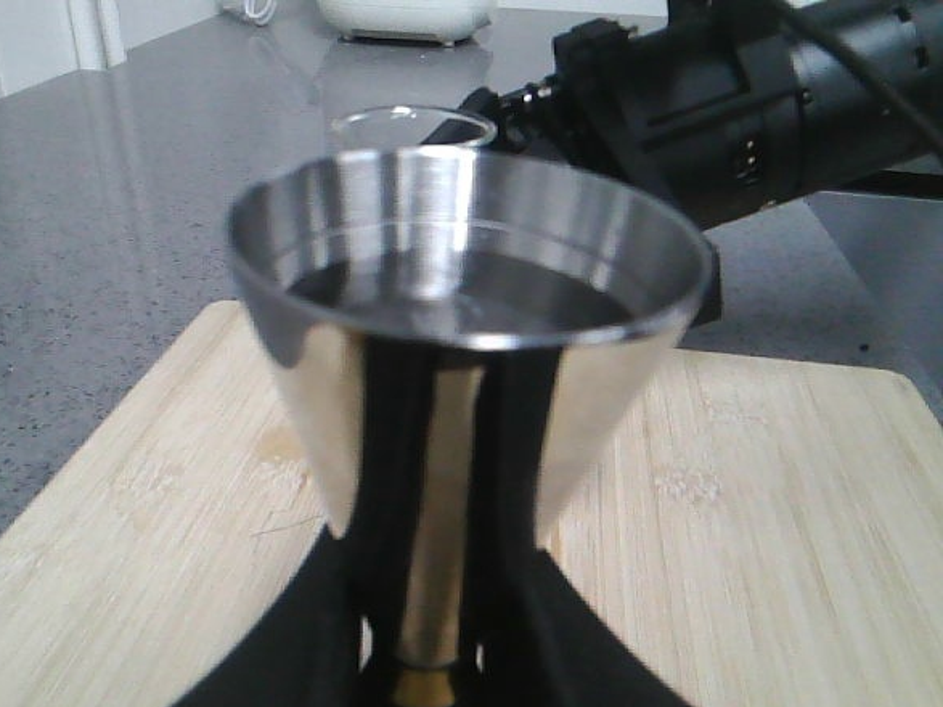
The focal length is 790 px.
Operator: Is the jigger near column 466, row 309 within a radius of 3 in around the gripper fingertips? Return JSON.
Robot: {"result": true}
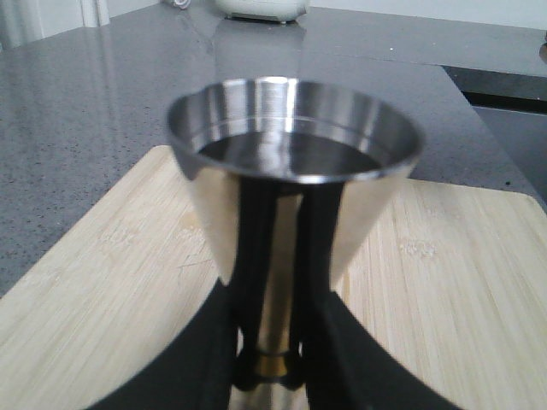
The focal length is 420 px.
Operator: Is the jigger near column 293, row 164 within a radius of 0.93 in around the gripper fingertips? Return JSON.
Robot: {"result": false}
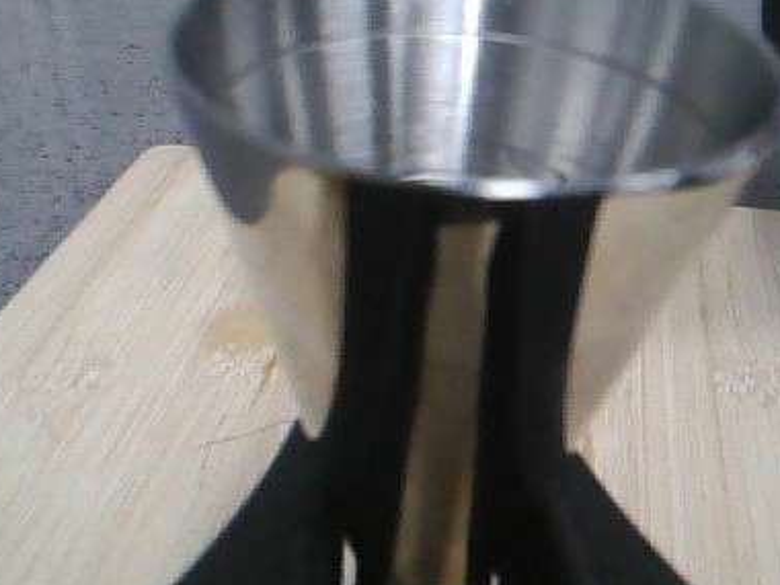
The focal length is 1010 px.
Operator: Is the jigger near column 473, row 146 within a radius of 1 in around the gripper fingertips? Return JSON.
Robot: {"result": false}
